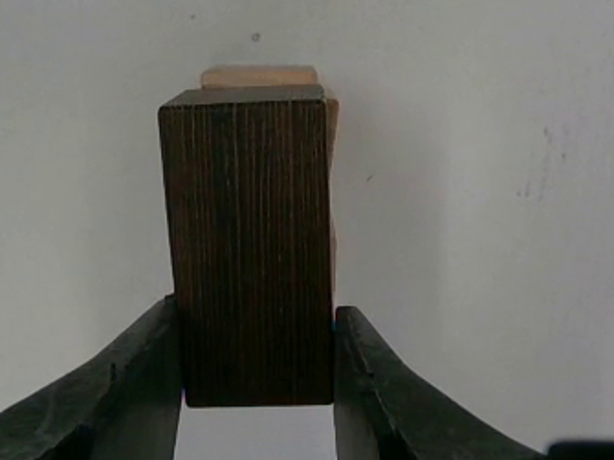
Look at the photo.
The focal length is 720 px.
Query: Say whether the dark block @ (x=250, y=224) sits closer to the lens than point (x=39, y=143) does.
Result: yep
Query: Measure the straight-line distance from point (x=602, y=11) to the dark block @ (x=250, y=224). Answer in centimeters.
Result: Somewhere around 17.8 cm.
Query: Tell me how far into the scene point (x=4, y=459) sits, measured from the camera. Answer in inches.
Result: Somewhere near 2.7 in.
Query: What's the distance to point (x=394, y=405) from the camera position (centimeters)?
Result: 9.1 cm from the camera.
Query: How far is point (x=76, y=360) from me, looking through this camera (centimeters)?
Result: I'd estimate 28.7 cm.
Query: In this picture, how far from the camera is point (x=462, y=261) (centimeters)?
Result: About 27.6 cm from the camera.
